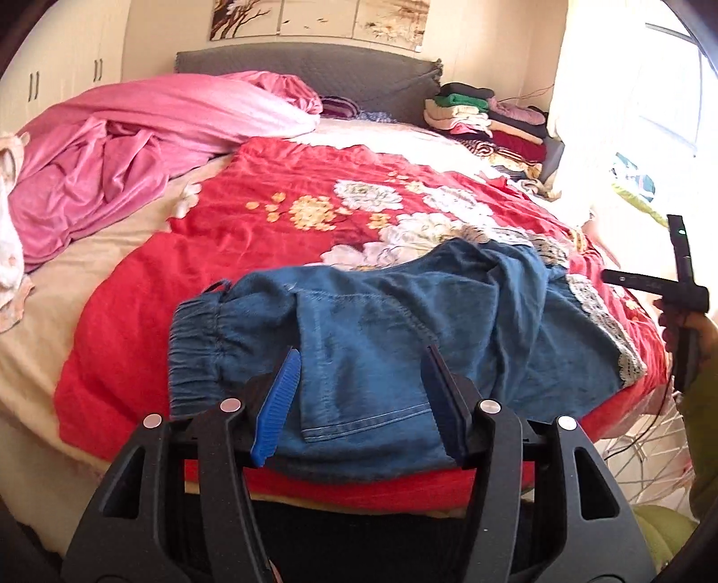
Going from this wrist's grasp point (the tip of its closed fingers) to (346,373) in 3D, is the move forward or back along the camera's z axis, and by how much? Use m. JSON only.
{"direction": "forward", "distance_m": 0.044}

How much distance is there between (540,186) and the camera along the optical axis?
4.947 ft

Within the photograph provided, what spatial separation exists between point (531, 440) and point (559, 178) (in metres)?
2.014

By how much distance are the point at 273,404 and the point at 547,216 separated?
70.9 centimetres

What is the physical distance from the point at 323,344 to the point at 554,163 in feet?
7.091

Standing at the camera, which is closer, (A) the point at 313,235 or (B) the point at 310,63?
(A) the point at 313,235

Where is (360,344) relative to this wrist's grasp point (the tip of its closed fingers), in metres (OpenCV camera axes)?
(0.002, 0.007, 0.066)

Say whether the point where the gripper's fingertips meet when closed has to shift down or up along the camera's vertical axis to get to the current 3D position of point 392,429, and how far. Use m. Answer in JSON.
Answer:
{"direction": "down", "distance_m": 0.054}

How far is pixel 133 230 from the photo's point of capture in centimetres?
30.4

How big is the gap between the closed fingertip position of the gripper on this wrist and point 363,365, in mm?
59

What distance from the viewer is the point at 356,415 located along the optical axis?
15.2cm

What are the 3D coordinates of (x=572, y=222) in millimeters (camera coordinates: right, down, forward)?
(1301, -384, 1272)

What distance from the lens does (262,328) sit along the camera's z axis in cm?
17.9

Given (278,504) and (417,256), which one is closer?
(278,504)

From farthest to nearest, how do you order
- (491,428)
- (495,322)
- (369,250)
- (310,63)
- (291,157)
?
1. (310,63)
2. (291,157)
3. (369,250)
4. (495,322)
5. (491,428)

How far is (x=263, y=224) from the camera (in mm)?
329

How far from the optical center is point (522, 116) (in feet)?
4.983

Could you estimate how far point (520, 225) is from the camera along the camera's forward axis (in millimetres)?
483

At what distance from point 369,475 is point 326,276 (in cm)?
15.2

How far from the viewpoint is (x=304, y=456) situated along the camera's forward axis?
13.3 cm

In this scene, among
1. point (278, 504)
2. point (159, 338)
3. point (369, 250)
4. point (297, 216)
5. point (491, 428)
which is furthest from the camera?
point (297, 216)

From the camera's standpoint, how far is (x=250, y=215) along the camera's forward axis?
1.096 feet

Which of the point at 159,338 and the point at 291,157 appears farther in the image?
the point at 291,157

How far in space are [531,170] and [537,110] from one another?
1.957 ft

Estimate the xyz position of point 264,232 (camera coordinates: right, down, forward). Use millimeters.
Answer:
(-114, -66, 319)

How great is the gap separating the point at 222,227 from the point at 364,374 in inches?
10.10

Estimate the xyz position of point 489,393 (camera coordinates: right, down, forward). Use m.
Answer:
(0.106, 0.087, 0.192)
